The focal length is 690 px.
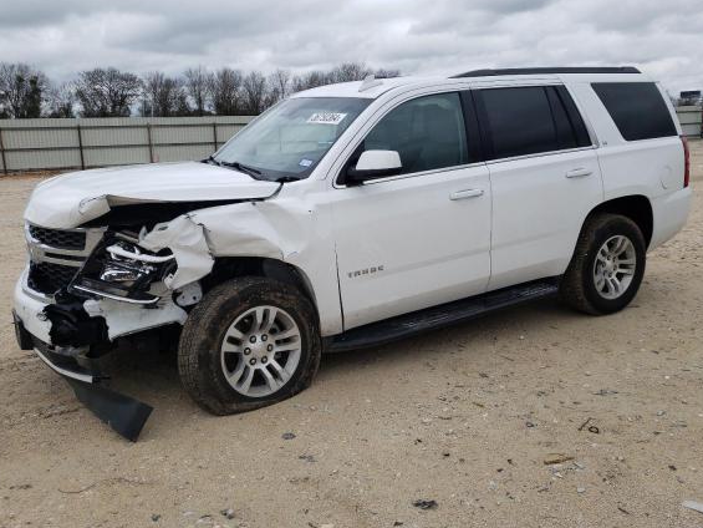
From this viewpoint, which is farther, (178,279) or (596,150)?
(596,150)

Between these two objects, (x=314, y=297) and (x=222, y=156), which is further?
(x=222, y=156)

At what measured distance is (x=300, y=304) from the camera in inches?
163

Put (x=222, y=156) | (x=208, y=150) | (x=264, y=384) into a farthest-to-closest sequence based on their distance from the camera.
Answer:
(x=208, y=150) → (x=222, y=156) → (x=264, y=384)

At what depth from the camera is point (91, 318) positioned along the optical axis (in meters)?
3.73

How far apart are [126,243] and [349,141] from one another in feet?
4.89

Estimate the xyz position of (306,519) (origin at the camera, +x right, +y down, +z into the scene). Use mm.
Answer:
(-199, 1135, 3098)

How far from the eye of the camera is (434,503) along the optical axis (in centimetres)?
319

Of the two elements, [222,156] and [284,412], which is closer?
[284,412]

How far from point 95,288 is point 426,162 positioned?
222cm

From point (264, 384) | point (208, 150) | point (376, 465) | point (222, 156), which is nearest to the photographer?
point (376, 465)

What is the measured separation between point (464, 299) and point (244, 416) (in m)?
1.84

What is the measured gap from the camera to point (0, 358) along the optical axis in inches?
200

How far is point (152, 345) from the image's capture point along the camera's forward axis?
4083 millimetres

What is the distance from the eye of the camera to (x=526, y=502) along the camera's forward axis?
3.19 m

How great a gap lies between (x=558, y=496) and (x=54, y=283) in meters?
3.05

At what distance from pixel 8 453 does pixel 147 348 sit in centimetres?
91

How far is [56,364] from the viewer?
397cm

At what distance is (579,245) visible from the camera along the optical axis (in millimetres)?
5478

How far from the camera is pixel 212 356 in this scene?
388cm

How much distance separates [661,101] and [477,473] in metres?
4.01

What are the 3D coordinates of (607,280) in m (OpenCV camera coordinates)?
(2.11, 0.14, 5.75)

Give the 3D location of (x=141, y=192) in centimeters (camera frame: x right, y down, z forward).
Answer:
(-114, -39, 374)
